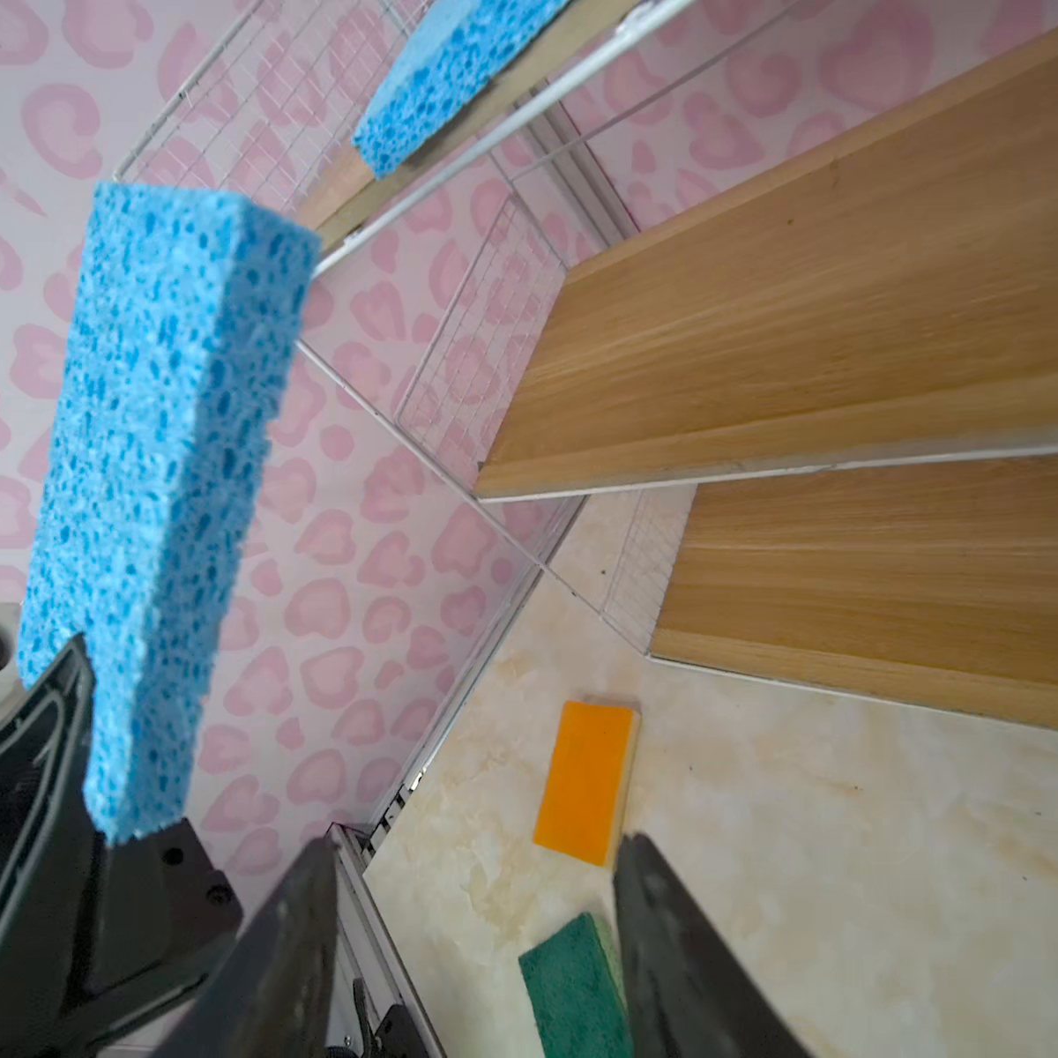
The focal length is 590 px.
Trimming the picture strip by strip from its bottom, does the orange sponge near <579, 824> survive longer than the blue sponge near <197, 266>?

No

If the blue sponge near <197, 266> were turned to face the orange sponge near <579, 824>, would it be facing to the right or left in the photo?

Right

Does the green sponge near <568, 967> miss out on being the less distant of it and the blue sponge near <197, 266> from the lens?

Yes

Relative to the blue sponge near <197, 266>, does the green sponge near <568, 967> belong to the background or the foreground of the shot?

The background

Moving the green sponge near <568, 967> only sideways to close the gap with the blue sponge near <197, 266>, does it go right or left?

Left

